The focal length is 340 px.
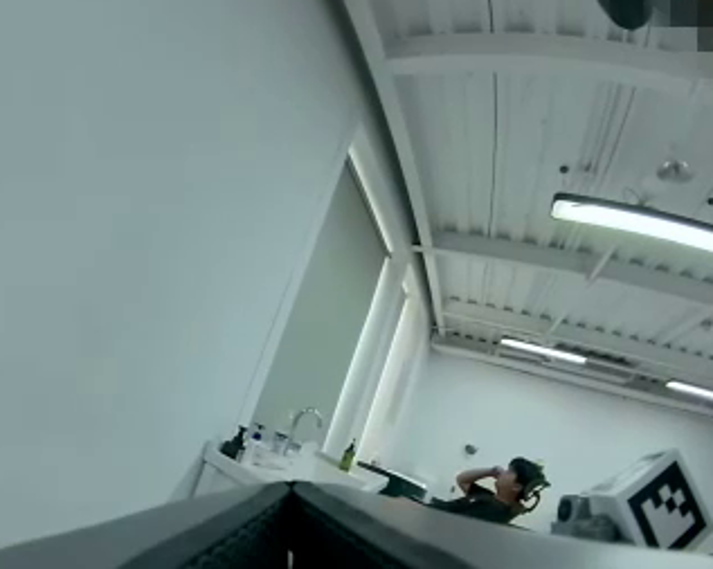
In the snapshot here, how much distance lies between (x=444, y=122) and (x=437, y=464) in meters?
3.67

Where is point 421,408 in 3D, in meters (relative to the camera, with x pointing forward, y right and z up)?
(4.094, 0.844, -1.521)

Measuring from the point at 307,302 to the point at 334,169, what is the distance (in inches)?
24.05

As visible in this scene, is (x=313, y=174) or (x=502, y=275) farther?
(x=502, y=275)

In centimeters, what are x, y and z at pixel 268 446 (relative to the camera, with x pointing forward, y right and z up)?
(108.8, -29.8, -57.4)

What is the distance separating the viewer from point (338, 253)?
1.83m

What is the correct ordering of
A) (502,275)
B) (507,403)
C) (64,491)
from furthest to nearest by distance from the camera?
1. (507,403)
2. (502,275)
3. (64,491)

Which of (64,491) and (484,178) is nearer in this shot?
(64,491)

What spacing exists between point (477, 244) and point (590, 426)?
302.9cm

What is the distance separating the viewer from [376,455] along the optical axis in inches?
126.93

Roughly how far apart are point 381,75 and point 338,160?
0.46 m

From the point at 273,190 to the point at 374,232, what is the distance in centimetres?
131.4

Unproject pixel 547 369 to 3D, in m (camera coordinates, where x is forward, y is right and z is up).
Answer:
(3.924, 2.361, -0.986)

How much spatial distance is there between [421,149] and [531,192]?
2.432 feet

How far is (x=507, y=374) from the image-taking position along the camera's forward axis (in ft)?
13.42

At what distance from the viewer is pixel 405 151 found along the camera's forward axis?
1880 millimetres

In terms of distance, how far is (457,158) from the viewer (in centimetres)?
203.1

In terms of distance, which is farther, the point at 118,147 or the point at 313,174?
the point at 313,174

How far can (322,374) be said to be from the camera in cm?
185.8

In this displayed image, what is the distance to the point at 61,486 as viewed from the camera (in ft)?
1.62

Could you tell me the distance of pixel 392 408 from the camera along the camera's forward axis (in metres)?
3.42

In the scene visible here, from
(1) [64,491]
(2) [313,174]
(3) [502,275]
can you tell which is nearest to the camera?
(1) [64,491]

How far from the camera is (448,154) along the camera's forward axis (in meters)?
2.02
